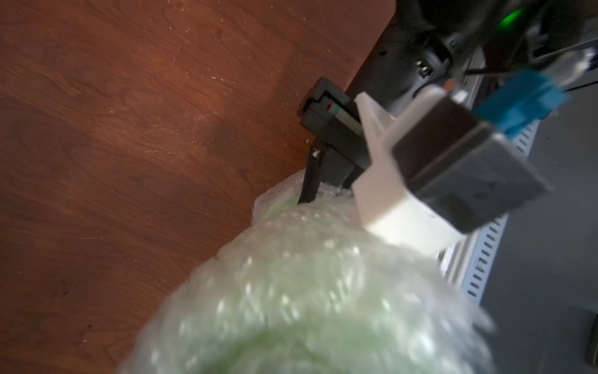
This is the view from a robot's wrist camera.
Query: depth of the surface at (210, 98)
In metres, please. No need to be exact. Format: JSON
Result: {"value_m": 0.20}
Query: Can you tell how far the surface at (129, 100) is from the camera (metres)? No need to be exact. Format: JSON
Result: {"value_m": 0.19}
Query: how about the surface at (181, 52), is it farther than 0.3 meters from the camera
Format: JSON
Result: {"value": false}
Query: If you measured straight from the surface at (129, 100) to the surface at (74, 318) with a ruler, what would you get (metres)? No need to be exact. Format: JSON
Result: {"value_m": 0.18}
Query: Say the depth of the surface at (78, 146). In metres, please. No need to be exact. Format: JSON
Result: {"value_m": 0.18}
Query: From this vantage point, how far off is the surface at (48, 14) (metres)? No need to be exact. Format: JSON
Result: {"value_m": 0.17}
Query: Tell me how far into the scene the surface at (74, 318) sits, measured from the camera. In metres, please. No need to be exact. Format: JSON
Result: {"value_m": 0.18}
